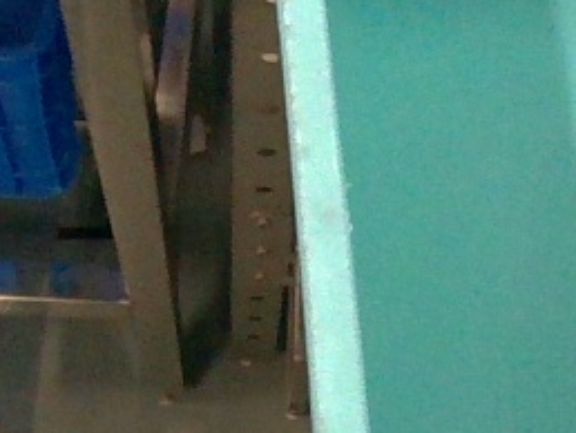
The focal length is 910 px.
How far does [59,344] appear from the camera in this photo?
3.249ft

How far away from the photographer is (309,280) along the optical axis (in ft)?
0.233

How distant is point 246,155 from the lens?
0.661m

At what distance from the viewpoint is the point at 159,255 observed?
0.721 meters

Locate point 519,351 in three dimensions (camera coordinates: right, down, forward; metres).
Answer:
(0.042, 0.025, 0.163)

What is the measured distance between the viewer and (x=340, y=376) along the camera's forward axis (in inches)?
2.84

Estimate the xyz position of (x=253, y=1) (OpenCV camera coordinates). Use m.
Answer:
(-0.020, -0.120, 0.526)

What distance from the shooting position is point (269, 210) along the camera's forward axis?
27.87 inches

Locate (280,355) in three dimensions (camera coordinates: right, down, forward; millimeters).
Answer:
(-9, 155, 982)

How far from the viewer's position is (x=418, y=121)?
0.591 ft

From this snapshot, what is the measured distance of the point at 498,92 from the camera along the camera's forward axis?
0.600 feet

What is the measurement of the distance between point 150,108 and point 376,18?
1.304 ft

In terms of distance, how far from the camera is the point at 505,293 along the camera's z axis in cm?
16.7
